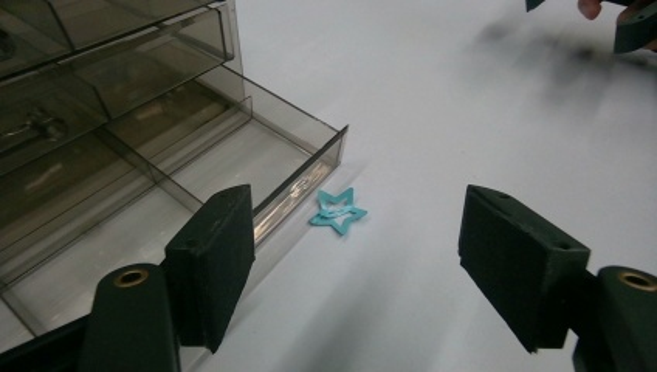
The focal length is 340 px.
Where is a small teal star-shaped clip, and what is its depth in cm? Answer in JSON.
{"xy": [332, 211], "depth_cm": 17.4}
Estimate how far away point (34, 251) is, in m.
0.14
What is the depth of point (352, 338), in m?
0.14
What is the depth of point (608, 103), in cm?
27.2
